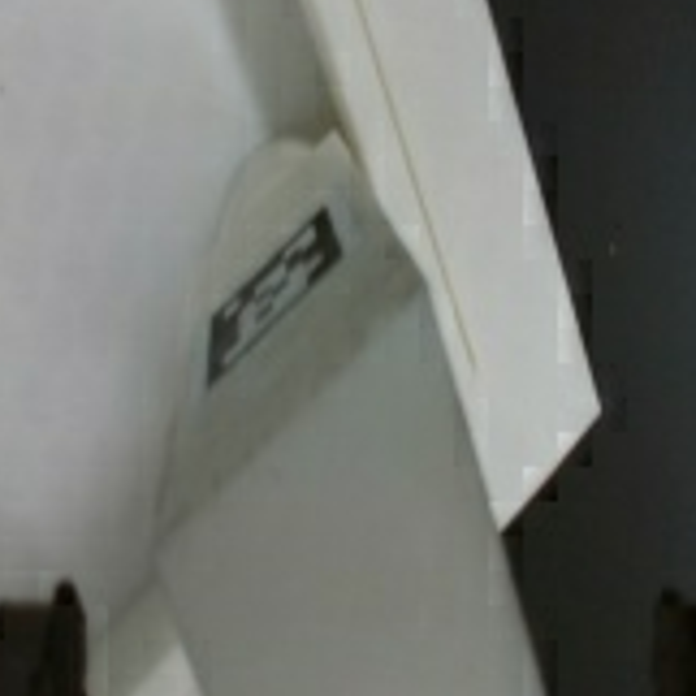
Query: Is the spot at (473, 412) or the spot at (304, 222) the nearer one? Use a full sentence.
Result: For the spot at (473, 412) versus the spot at (304, 222), closer to the camera is the spot at (304, 222).
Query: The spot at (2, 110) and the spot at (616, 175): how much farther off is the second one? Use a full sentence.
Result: From the viewpoint, the spot at (616, 175) is farther than the spot at (2, 110) by approximately 2.8 centimetres.
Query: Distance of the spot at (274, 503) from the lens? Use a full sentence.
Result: The image puts the spot at (274, 503) at a depth of 6.8 centimetres.
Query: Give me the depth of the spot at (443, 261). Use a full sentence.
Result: The camera is separated from the spot at (443, 261) by 13.2 centimetres.
